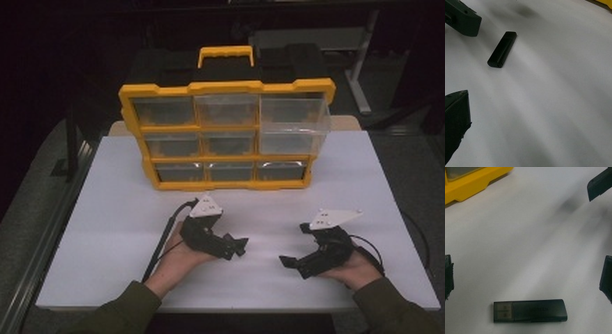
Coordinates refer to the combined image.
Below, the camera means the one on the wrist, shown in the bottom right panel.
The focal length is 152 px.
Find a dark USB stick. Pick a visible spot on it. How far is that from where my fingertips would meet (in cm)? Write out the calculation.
Where the fingertips would meet: at (526, 260), depth ≈ 11.4 cm
Dark USB stick: at (530, 310), depth ≈ 12.4 cm
Forward = object depth - fingertip depth = 12.4 - 11.4 = 1.0 cm
Right of the fingertips ≈ 0.4 cm
Down from the fingertips ≈ 4.2 cm
Distance = √(forward² + right² + down²) = √(1.0² + 0.4² + 4.2²) = 4.3 cm
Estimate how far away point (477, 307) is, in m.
0.129
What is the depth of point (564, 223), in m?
0.211
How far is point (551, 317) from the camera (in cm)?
12.3
